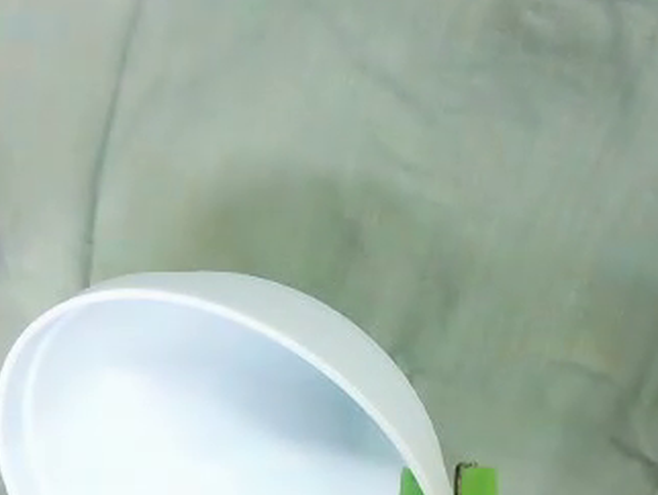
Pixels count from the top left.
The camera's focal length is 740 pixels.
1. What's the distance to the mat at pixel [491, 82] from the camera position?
The picture puts the mat at pixel [491, 82] at a depth of 7.0 in.
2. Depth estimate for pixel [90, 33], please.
Looking through the camera, pixel [90, 33] is about 8.3 in away.
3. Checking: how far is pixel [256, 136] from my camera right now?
Pixel [256, 136] lies at roughly 8.1 in from the camera.
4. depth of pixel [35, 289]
Pixel [35, 289] appears at a camera distance of 9.7 in.
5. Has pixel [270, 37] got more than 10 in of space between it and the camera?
no
